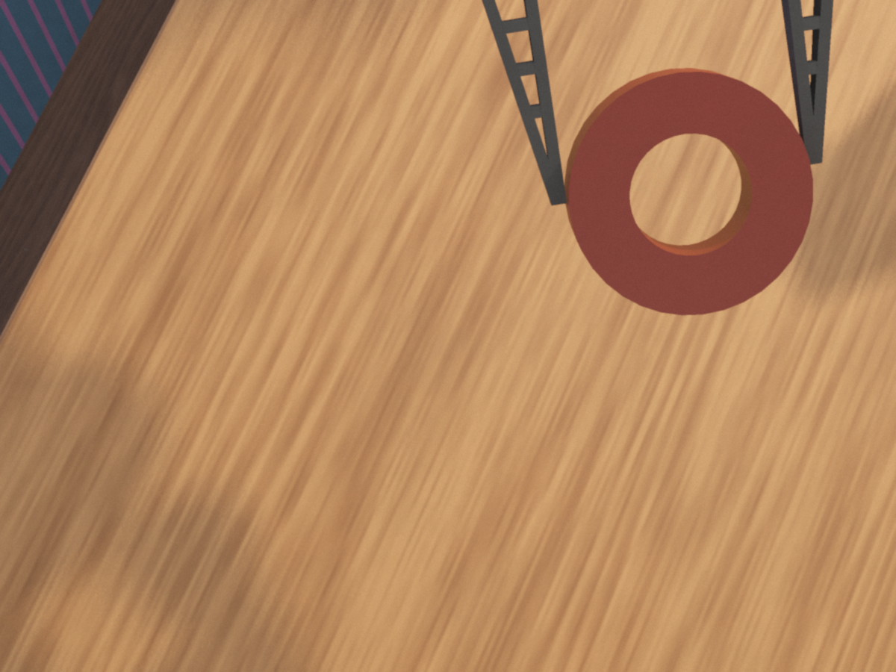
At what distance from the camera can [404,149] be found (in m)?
0.690

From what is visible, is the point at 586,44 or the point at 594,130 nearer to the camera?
the point at 594,130

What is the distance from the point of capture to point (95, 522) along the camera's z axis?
0.654 m

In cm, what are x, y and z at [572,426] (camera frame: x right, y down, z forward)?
(4.4, 3.2, 66.4)

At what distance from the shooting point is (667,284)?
49.5cm

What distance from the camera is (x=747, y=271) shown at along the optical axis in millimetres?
494

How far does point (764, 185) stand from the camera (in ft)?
1.606

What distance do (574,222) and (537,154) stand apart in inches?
0.81

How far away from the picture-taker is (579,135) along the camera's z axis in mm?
501

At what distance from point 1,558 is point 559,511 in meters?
0.195

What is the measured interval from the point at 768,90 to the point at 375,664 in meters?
0.255

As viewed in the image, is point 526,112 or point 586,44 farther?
point 586,44

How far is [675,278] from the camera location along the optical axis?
1.622 ft

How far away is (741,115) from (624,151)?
0.032m

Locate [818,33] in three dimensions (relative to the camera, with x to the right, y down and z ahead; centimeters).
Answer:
(9.6, -7.8, 48.7)

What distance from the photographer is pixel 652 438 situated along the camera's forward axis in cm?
66.3

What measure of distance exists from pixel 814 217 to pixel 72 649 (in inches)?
12.01

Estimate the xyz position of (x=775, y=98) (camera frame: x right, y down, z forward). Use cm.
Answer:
(12.1, -8.8, 69.6)

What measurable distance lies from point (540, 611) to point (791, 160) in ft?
0.720

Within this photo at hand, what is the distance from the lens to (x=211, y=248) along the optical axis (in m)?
0.680
